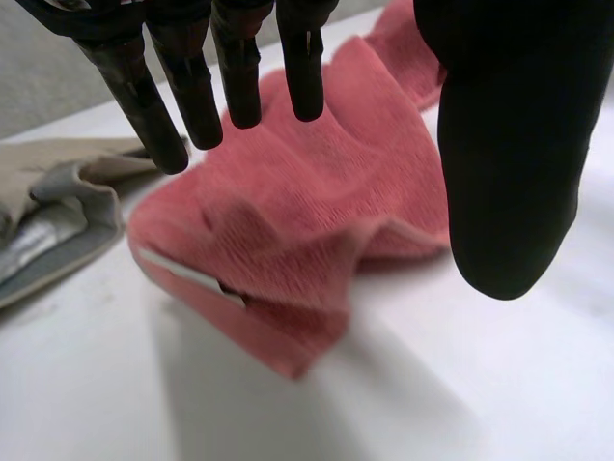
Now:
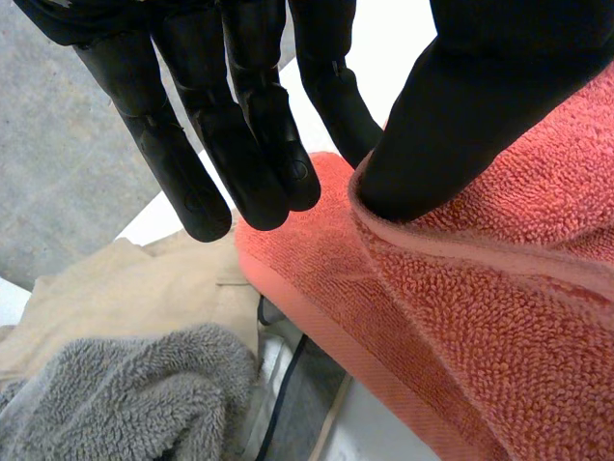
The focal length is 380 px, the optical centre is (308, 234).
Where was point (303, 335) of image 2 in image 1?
[75, 234]
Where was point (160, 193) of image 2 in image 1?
[52, 123]
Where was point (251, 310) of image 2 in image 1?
[27, 187]
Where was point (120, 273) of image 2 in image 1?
out of view
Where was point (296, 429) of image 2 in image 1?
[19, 288]
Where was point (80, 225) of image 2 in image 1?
out of view
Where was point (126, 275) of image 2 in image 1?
out of view
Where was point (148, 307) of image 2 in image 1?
out of view
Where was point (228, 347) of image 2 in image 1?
out of view
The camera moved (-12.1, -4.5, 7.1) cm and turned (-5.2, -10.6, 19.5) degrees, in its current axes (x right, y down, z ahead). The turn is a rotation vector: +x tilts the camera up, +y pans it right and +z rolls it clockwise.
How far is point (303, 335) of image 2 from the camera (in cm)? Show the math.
Same point in image 1: (75, 234)
Lens distortion: small
With the camera's turn undone = (75, 234) rotated by (5.2, 10.6, -19.5) degrees = (169, 261)
Shift in x = 169 - 303 = -134 px
Pixels from centre = 169 - 308 = -139 px
Depth = (focal length * move right - pixels from centre * move ahead) / shift = (380 * (-12.1) - (-139) * 7.1) / (-134) = (-4598 - (-986.9)) / (-134) = -3611.1 / (-134) = 26.9 cm
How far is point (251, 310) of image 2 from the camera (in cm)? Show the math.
Same point in image 1: (27, 187)
Lens distortion: small
With the camera's turn undone = (27, 187) rotated by (5.2, 10.6, -19.5) degrees = (117, 235)
Shift in x = 117 - 251 = -134 px
Pixels from centre = 117 - 308 = -191 px
Depth = (focal length * move right - pixels from centre * move ahead) / shift = (380 * (-12.1) - (-191) * 7.1) / (-134) = (-4598 - (-1356.1)) / (-134) = -3241.9 / (-134) = 24.2 cm
